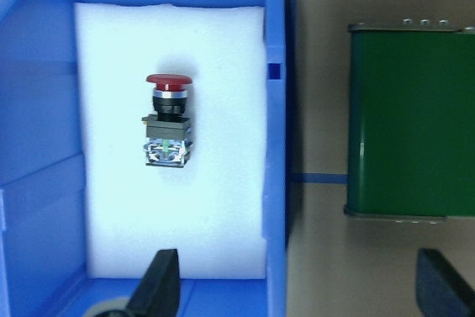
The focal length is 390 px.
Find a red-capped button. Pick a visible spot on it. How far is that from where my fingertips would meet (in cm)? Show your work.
Where the fingertips would meet: at (301, 256), depth ≈ 16.0 cm
Red-capped button: at (166, 81), depth ≈ 32.1 cm
Ahead = object depth - fingertip depth = 32.1 - 16.0 = 16.1 cm
Right of the fingertips ≈ -9.8 cm
Down from the fingertips ≈ -8.6 cm
Straight-line distance = √(ahead² + right² + down²) = √(16.1² + (-9.8)² + (-8.6)²) = 20.7 cm
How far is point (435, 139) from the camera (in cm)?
32.0
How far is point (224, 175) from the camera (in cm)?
36.0
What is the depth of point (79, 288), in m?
0.356
